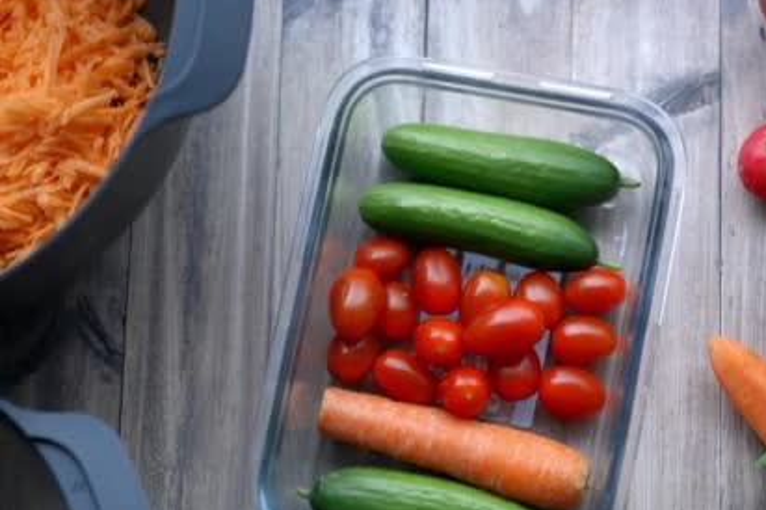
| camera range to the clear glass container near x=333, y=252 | 73cm |
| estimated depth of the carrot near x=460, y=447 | 71cm |
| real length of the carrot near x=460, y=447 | 12cm |
